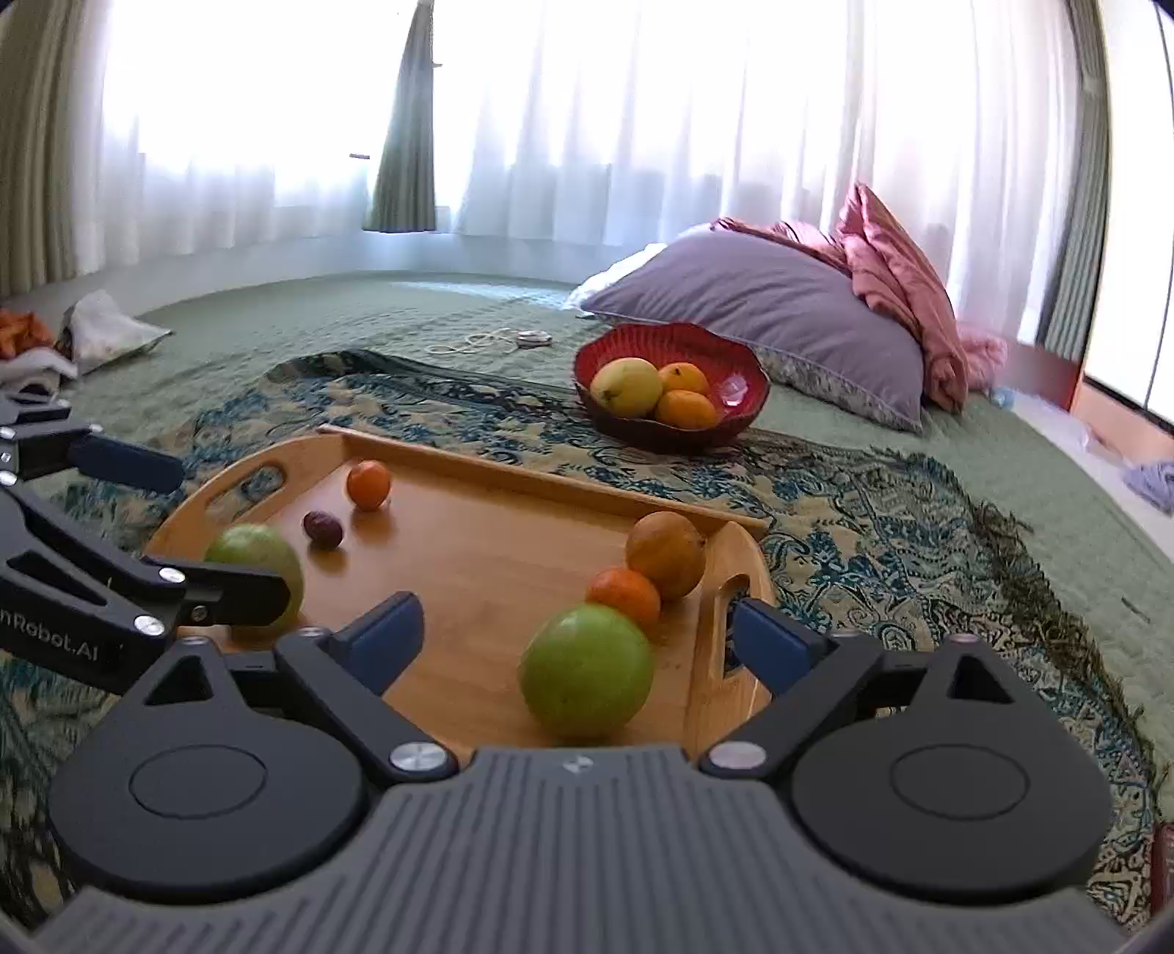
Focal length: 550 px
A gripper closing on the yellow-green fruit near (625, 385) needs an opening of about 3 inches.
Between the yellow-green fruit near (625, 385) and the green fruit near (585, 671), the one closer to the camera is the green fruit.
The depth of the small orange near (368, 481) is 14 inches.
